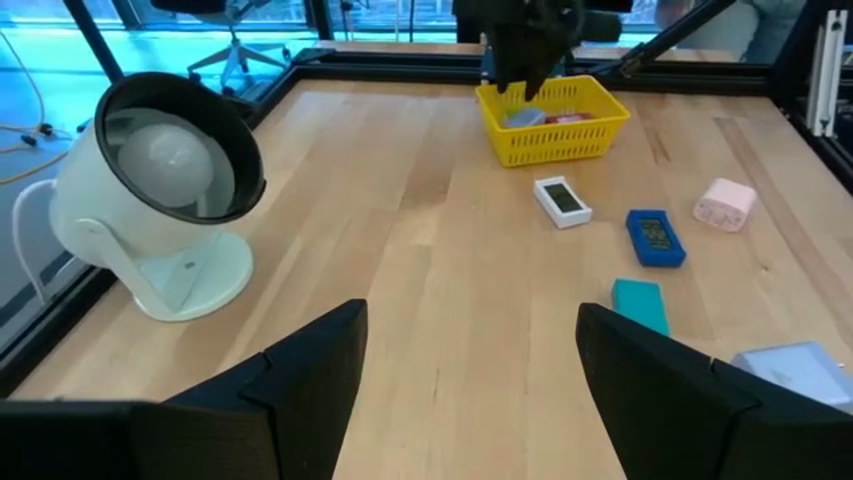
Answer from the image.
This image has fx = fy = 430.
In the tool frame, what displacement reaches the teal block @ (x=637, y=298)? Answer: right by 15.5 centimetres / down by 10.2 centimetres / forward by 21.2 centimetres
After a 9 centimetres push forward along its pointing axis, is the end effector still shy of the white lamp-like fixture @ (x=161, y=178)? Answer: yes
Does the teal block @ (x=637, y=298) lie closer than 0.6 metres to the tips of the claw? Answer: yes
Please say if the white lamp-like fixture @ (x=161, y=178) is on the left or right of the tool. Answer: left
